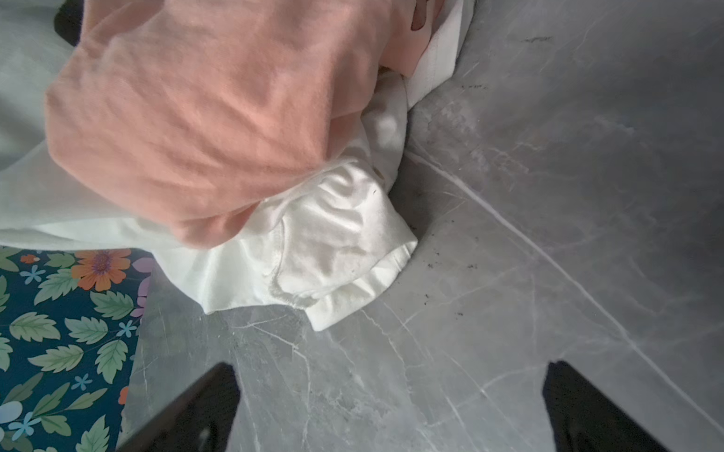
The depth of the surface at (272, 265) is 21.8 cm.
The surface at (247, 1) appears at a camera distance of 14.4 cm.
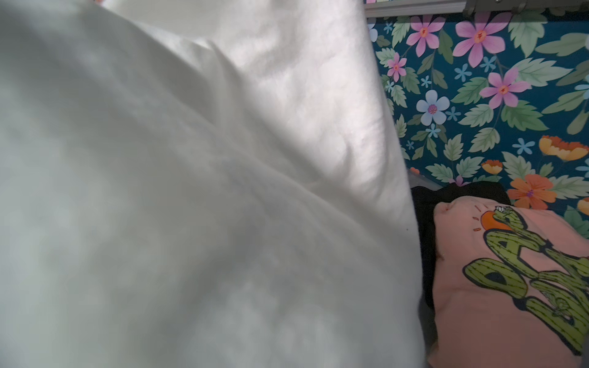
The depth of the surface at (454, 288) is 32.0 cm.
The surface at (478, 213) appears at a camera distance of 39.6 cm.
